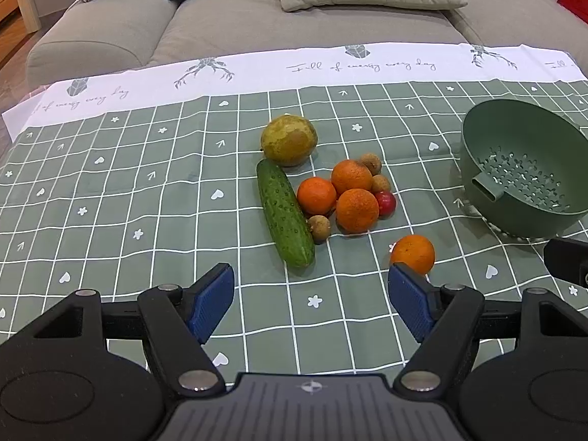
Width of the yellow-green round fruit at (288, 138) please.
Approximately 0.062 m
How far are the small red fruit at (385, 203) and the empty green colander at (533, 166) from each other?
Approximately 0.242 m
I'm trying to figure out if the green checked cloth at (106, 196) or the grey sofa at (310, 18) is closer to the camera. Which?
The green checked cloth
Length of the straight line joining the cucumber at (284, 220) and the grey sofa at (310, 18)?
Approximately 0.580 m
